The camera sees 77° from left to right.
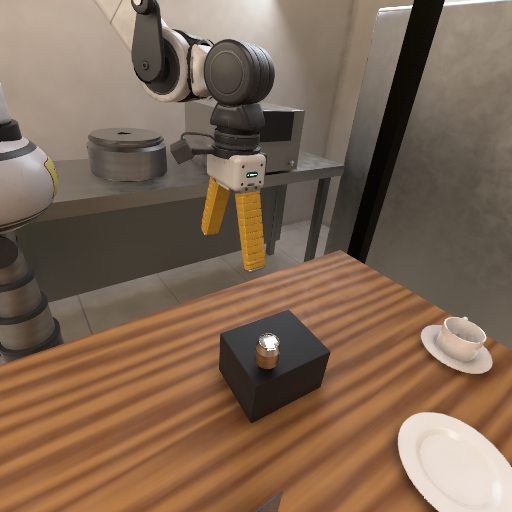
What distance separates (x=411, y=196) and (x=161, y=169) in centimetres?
127.7

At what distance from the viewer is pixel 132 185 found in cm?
128.4

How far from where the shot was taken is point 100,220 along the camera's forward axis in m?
1.662

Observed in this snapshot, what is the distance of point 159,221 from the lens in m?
1.863

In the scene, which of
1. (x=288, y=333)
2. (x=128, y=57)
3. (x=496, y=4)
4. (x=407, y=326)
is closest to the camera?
(x=288, y=333)

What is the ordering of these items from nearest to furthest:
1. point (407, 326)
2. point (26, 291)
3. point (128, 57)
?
1. point (407, 326)
2. point (26, 291)
3. point (128, 57)

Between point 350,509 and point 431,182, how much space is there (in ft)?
5.068

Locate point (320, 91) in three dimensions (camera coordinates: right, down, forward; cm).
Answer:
(52.4, -133.5, 259.2)

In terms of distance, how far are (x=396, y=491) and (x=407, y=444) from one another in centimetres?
7.7

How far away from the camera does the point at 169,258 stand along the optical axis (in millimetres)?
2022

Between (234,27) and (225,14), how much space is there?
0.087 metres

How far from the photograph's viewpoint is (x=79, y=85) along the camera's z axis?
65.32 inches

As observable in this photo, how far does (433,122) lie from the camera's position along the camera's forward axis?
1.524 metres

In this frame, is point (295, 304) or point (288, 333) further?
point (295, 304)

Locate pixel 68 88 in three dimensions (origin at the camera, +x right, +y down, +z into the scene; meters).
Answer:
(-0.962, -0.860, 1.638)

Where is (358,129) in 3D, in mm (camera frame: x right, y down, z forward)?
(597, -737, 1859)

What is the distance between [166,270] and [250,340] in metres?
1.574

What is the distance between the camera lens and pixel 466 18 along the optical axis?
132.7 centimetres

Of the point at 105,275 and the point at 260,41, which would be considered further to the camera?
the point at 260,41

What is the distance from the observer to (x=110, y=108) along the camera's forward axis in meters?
1.788

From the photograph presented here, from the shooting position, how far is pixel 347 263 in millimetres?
1053

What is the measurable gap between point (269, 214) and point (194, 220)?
610mm

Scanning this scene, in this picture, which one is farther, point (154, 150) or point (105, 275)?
point (105, 275)
